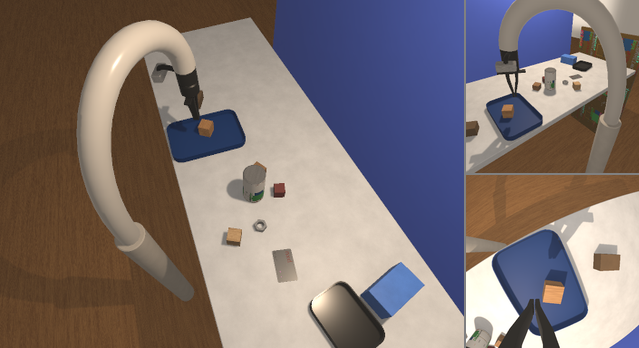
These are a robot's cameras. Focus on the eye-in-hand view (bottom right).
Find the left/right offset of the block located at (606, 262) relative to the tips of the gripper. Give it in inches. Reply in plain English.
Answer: The TCP must translate sideways to align with the block located at (606, 262), by 6.8 in to the right.
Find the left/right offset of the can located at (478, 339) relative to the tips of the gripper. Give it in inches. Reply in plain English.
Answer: The TCP must translate sideways to align with the can located at (478, 339), by 7.3 in to the left.
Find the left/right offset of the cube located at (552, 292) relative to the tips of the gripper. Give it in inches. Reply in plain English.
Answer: The TCP must translate sideways to align with the cube located at (552, 292), by 1.4 in to the right.
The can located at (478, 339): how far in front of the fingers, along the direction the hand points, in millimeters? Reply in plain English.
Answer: The along-axis distance from the fingertips to the can located at (478, 339) works out to 60 mm.
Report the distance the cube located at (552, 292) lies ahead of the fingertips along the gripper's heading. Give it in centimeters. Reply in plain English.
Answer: For the fingertips to be even with the cube located at (552, 292), the arm must advance 6.8 cm.
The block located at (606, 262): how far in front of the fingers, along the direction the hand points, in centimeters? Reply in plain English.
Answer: Moving straight along its axis, the tool tip reaches the level of the block located at (606, 262) after 7.4 cm.
